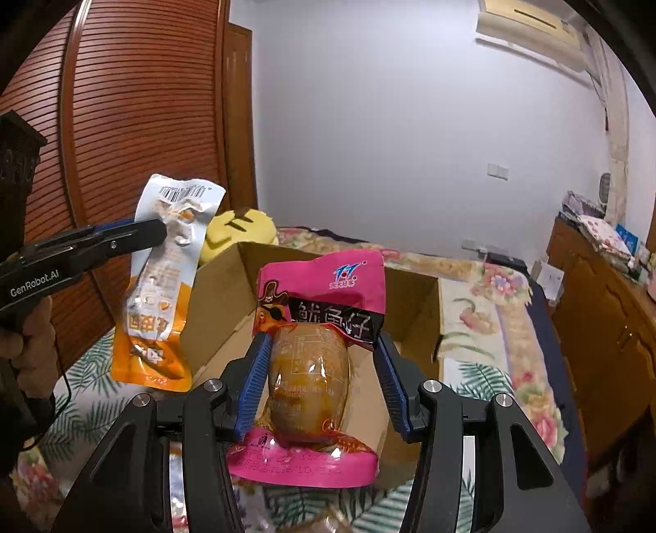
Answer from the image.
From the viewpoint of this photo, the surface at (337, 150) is 69.8 inches away.
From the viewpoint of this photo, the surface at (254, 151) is 79.1 inches away.
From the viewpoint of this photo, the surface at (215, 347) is 13.7 inches away.
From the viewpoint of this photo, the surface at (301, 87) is 62.4 inches away.
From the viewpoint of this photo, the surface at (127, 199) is 25.3 inches away.
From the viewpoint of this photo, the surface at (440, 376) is 6.8 inches away.
